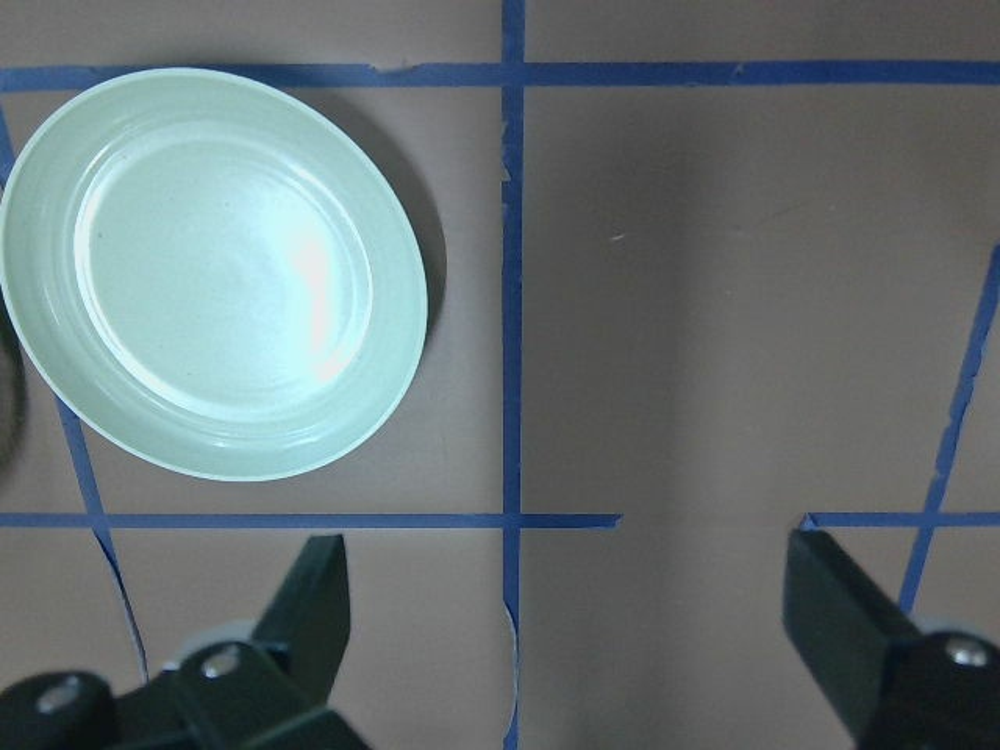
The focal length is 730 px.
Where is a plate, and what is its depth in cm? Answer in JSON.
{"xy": [213, 280], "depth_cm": 35.5}
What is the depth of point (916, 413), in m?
0.39
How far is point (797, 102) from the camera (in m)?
0.33
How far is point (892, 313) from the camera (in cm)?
36.7
